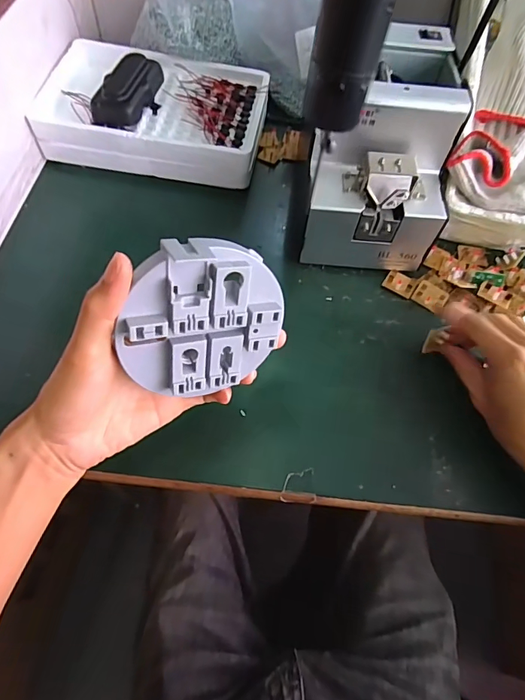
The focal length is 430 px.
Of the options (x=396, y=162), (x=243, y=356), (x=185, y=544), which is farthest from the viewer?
(x=185, y=544)

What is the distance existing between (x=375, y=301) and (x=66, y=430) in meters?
0.30

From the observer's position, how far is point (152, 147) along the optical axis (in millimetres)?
449

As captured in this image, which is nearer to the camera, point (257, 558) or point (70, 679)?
point (257, 558)

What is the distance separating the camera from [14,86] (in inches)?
16.67

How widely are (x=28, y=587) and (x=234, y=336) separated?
2.510 feet

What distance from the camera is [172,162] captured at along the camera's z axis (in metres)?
0.46

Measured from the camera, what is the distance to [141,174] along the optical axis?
1.562 ft

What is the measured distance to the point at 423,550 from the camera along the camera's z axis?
1.638 feet

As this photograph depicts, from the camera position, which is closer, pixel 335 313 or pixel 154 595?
pixel 335 313

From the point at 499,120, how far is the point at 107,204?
0.43 meters

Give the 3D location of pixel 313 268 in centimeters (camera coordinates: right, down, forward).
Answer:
(5.2, -8.4, 43.9)

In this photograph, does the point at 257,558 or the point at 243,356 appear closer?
the point at 243,356

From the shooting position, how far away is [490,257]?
448 millimetres

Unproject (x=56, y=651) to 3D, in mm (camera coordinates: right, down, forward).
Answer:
(-417, 610, 864)

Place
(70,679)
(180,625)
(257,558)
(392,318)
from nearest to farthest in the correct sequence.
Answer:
(392,318)
(180,625)
(257,558)
(70,679)

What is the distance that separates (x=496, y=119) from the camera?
0.45 m

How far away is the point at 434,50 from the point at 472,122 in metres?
0.11

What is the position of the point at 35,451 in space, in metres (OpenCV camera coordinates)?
(-0.135, 0.060, 0.254)

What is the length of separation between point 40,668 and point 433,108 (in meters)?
1.11

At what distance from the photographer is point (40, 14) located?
451 mm

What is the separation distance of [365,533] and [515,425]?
10.47 inches

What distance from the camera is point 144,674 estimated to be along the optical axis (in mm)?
448
